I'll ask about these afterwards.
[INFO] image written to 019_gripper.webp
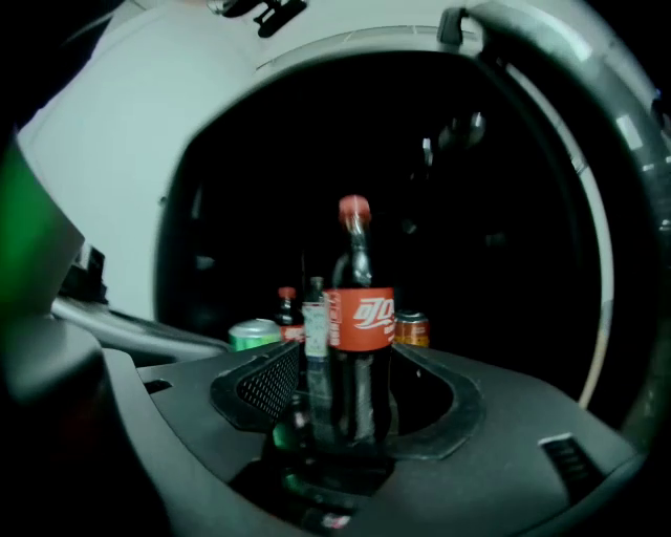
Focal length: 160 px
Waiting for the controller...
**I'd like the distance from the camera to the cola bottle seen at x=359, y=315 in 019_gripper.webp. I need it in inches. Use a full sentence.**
The camera sees the cola bottle seen at x=359, y=315 in 019_gripper.webp at a depth of 3.2 in.

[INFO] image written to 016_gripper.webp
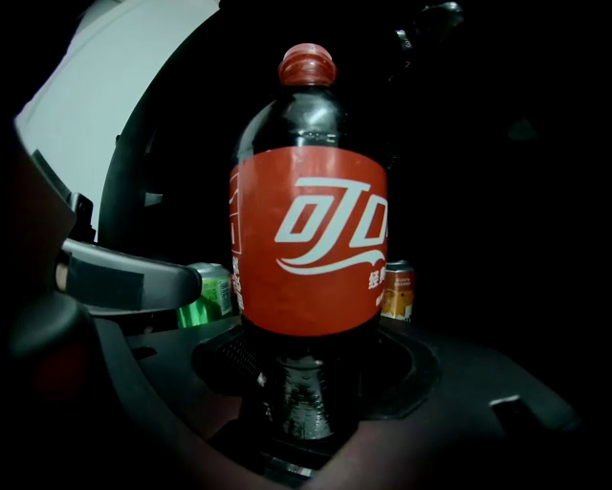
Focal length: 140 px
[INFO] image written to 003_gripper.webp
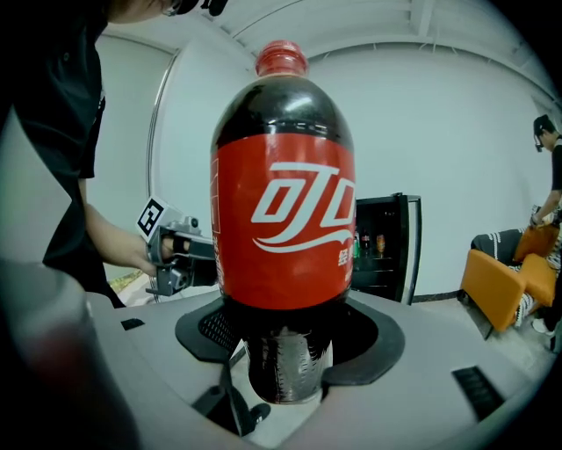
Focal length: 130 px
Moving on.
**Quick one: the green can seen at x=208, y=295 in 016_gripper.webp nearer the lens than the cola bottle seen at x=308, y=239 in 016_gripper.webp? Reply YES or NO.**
NO

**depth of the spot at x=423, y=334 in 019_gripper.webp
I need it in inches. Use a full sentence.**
The estimated depth of the spot at x=423, y=334 in 019_gripper.webp from the camera is 6.9 in.

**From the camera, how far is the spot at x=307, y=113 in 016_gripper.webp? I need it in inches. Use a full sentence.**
The distance from the camera to the spot at x=307, y=113 in 016_gripper.webp is 2.0 in.

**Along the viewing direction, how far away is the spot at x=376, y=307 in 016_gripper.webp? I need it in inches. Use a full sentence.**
The spot at x=376, y=307 in 016_gripper.webp has a depth from the camera of 2.7 in.

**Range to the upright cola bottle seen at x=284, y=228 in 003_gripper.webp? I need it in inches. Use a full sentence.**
The camera is separated from the upright cola bottle seen at x=284, y=228 in 003_gripper.webp by 2.0 in.

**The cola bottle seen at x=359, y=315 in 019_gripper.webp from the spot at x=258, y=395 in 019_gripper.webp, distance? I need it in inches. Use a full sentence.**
The distance of the cola bottle seen at x=359, y=315 in 019_gripper.webp from the spot at x=258, y=395 in 019_gripper.webp is about 2.4 in.

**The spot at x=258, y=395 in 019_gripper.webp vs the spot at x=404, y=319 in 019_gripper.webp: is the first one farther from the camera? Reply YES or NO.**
NO

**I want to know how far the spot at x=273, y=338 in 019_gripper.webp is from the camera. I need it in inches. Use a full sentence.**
The camera sees the spot at x=273, y=338 in 019_gripper.webp at a depth of 6.2 in.

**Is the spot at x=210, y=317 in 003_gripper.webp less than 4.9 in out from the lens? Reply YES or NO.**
YES

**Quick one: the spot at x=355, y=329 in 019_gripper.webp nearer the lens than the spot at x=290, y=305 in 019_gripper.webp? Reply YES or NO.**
YES

